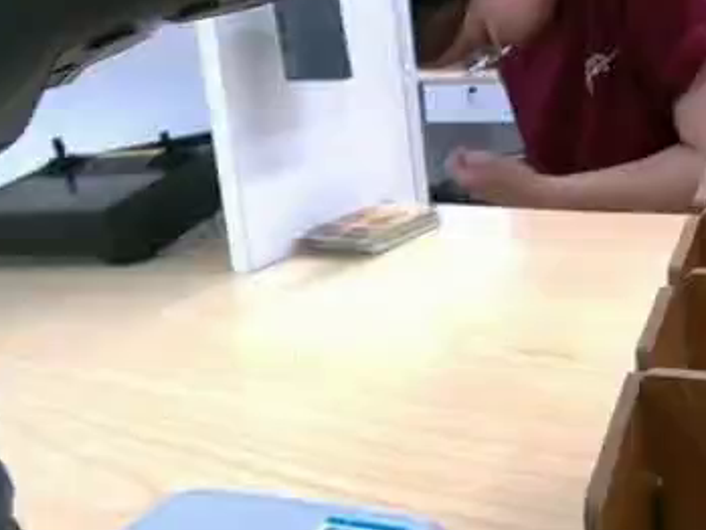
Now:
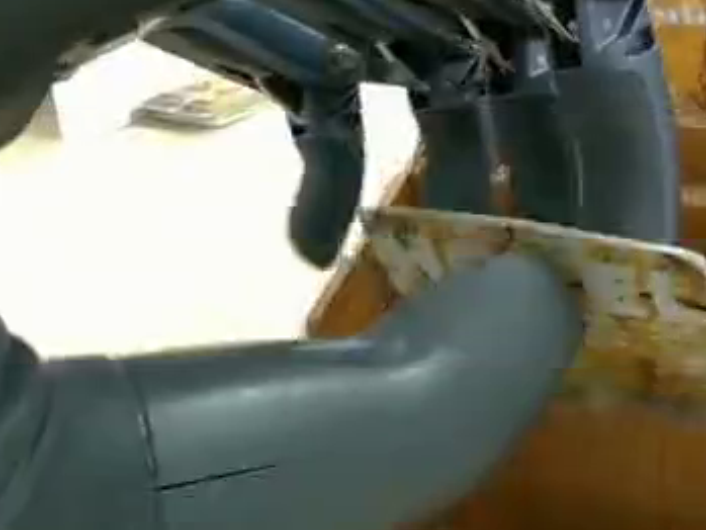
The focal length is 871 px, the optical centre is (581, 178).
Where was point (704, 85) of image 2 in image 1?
out of view
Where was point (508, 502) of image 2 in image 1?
out of view
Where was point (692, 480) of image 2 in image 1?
out of view
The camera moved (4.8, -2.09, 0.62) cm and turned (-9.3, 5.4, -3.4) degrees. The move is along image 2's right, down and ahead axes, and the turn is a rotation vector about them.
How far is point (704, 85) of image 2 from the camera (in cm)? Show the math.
In image 1: out of view, so can't triangulate
Depth ≈ 21.0 cm
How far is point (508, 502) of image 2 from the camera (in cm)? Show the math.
In image 1: out of view, so can't triangulate
Depth ≈ 15.9 cm
